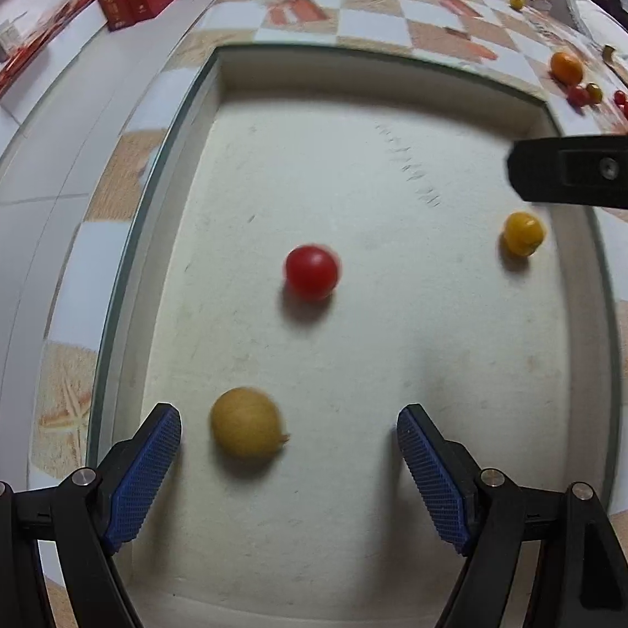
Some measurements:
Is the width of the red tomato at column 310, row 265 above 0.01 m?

Yes.

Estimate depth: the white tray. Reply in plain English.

Relative to the camera, the white tray sits at a depth of 0.16 m.

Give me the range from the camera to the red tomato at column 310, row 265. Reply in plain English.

The camera is separated from the red tomato at column 310, row 265 by 0.12 m.

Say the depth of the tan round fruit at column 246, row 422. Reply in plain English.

The distance between the camera and the tan round fruit at column 246, row 422 comes out to 0.11 m.

